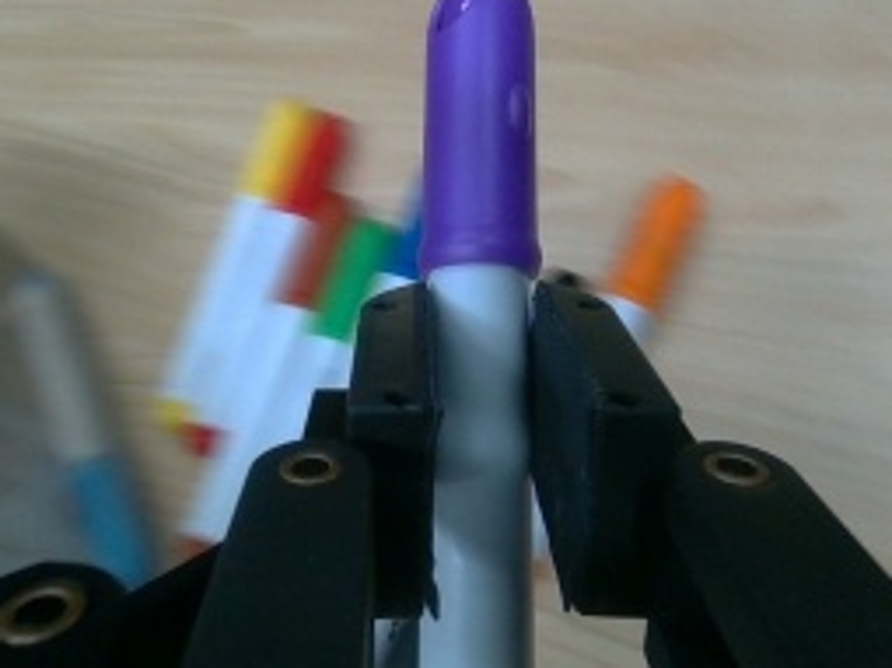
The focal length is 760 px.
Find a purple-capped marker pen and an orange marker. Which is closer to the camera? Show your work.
Purple-capped marker pen: pixel (480, 246), depth ≈ 10.5 cm
Orange marker: pixel (655, 246), depth ≈ 23.2 cm
Compare the depths: 10.5 < 23.2
Closer: purple-capped marker pen
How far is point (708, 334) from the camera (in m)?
0.231
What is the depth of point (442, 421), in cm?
9.6
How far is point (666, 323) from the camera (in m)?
0.236
